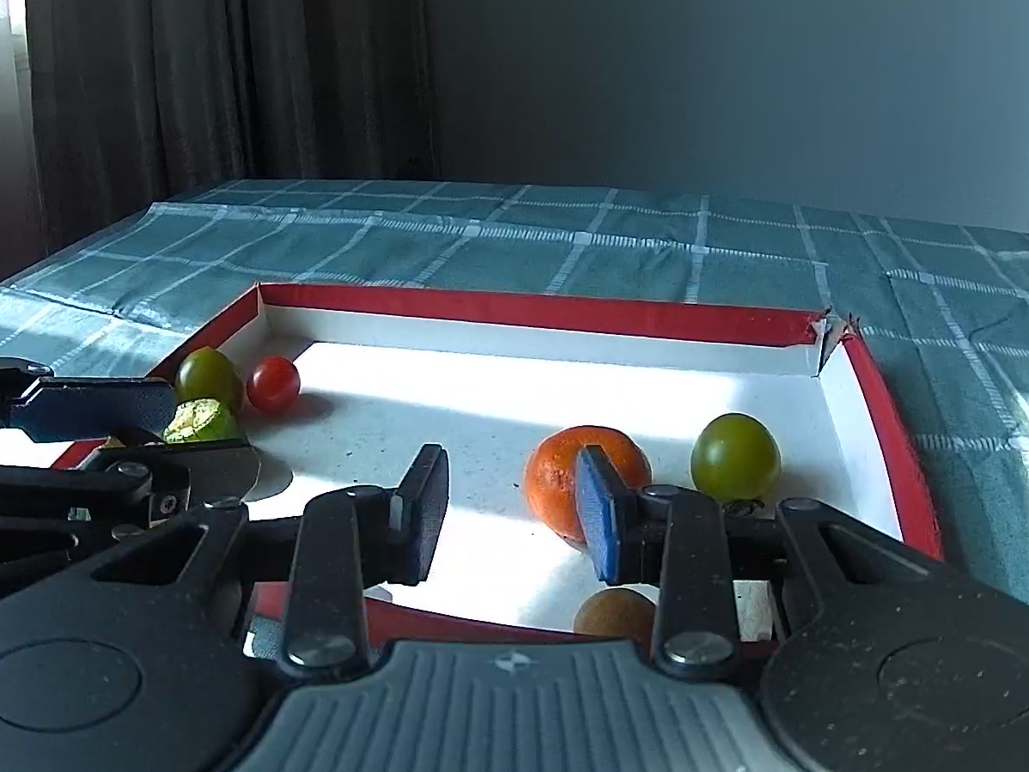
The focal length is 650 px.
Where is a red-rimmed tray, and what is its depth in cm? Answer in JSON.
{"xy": [518, 306], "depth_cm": 32.6}
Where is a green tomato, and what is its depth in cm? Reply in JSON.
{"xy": [737, 456], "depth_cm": 21.7}
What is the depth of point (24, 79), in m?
0.66
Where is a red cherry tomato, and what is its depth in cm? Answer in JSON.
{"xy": [273, 383], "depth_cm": 28.5}
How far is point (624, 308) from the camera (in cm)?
31.6
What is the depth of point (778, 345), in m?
0.30
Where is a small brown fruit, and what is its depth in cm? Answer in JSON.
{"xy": [612, 610], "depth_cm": 16.5}
